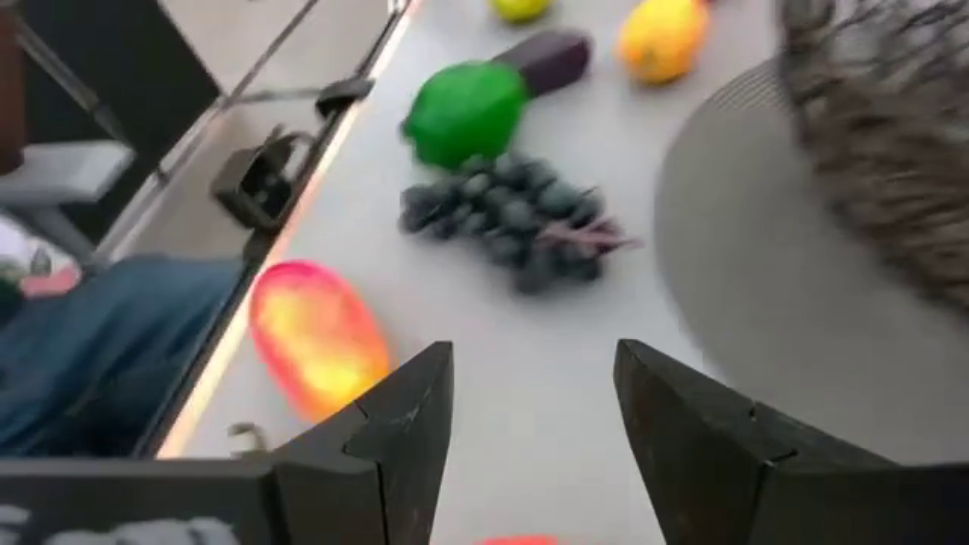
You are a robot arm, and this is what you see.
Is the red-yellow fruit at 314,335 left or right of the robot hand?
Left

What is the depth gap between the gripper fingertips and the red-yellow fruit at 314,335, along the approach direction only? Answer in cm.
11.3 cm

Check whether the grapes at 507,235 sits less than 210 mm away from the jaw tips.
Yes

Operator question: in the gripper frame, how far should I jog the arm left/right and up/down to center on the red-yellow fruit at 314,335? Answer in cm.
9.3 cm left; 5.4 cm down

